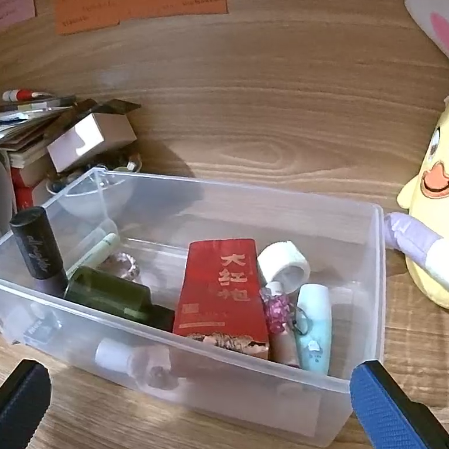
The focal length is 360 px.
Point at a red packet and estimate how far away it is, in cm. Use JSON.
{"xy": [218, 285], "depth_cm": 25.4}
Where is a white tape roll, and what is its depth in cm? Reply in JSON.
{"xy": [283, 264], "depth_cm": 25.6}
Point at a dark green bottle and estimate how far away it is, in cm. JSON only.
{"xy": [111, 295], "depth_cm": 23.5}
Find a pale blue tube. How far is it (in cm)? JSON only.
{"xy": [313, 326], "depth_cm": 22.3}
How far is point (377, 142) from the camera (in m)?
0.312
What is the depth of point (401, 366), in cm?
21.7
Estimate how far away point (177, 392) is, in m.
0.199
